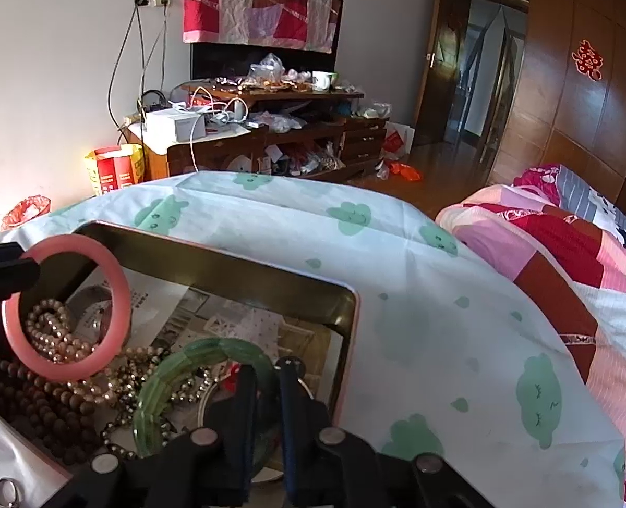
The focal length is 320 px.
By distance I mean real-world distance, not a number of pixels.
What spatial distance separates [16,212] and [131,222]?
1191mm

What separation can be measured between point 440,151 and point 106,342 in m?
3.599

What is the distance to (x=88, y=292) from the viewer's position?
0.181 metres

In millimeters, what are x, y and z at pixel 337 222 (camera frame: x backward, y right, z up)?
(-292, 23, 29)

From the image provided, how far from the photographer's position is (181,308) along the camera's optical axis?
19.6 centimetres

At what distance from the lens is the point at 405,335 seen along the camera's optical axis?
0.690ft

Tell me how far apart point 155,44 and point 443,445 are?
1.559 metres

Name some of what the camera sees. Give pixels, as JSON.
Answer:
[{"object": "green bangle", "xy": [169, 371]}, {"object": "small ring", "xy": [7, 493]}]

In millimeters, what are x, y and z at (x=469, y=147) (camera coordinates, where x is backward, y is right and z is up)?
(-3920, 2218, 1524)

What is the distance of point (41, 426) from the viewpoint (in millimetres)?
92

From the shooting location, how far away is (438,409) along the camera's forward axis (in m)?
0.167

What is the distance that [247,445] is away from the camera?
2.64 inches

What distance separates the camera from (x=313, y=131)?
147.9cm

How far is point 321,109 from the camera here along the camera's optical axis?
5.240 ft

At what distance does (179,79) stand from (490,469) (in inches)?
62.95

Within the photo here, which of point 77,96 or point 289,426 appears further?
point 77,96

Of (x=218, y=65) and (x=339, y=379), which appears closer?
(x=339, y=379)
